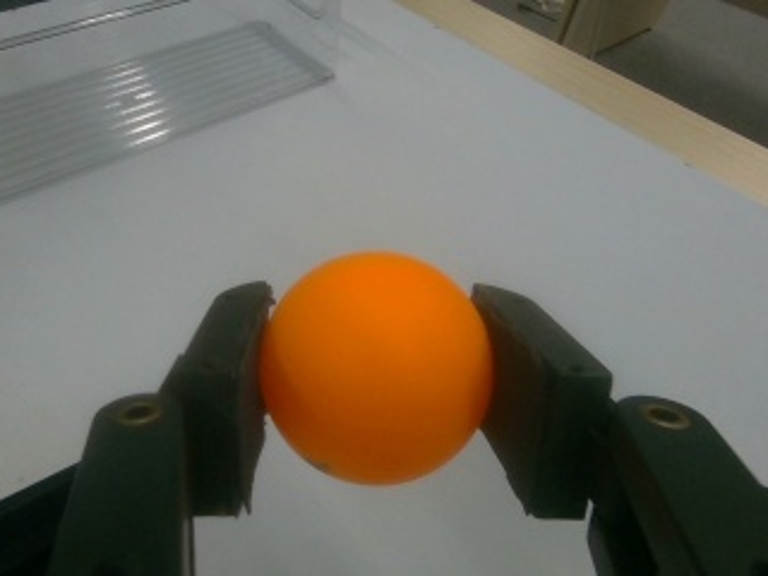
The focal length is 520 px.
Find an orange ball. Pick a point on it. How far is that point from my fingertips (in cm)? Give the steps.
Where the fingertips would meet: at (361, 318), depth ≈ 11.2 cm
Orange ball: at (375, 344), depth ≈ 7.4 cm
Ahead = object depth − fingertip depth = 7.4 − 11.2 = -3.8 cm
Right of the fingertips ≈ -0.1 cm
Down from the fingertips ≈ 0.1 cm
Total distance = √(ahead² + right² + down²) = √((-3.8)² + (-0.1)² + 0.1²) = 3.8 cm
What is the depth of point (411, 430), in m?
0.074
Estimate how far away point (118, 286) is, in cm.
22.9
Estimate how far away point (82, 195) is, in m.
0.264
